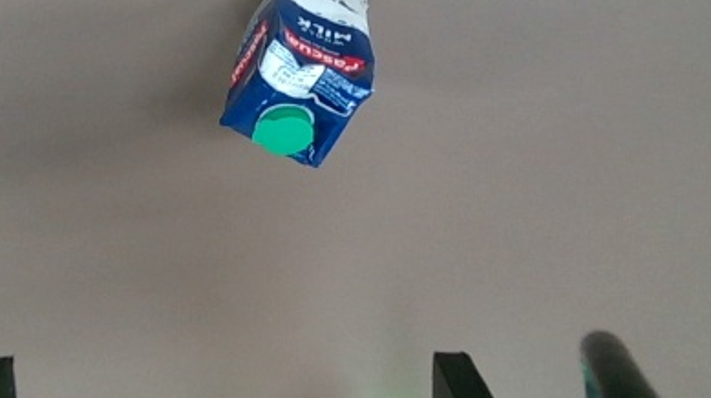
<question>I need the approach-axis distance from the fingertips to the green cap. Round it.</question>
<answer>roughly 24 centimeters</answer>
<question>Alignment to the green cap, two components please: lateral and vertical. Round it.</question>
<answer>right 2 centimeters, up 2 centimeters</answer>
